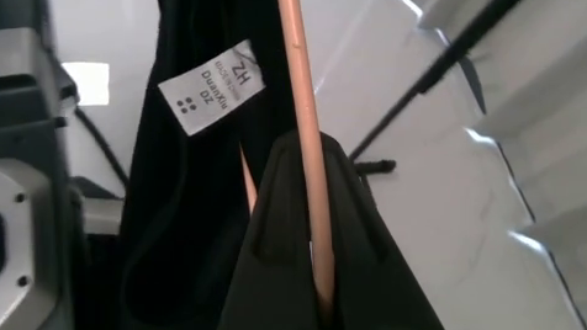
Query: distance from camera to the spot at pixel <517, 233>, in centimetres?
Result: Approx. 140.9 cm.
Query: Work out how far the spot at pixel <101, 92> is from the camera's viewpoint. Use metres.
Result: Approx. 1.140 m.
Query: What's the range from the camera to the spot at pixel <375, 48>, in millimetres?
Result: Approx. 1597 mm.
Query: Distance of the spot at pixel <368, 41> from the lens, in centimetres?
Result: Approx. 160.6 cm.
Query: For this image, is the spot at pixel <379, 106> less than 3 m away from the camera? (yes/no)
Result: Yes.
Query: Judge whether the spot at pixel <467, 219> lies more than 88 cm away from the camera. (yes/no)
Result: Yes.
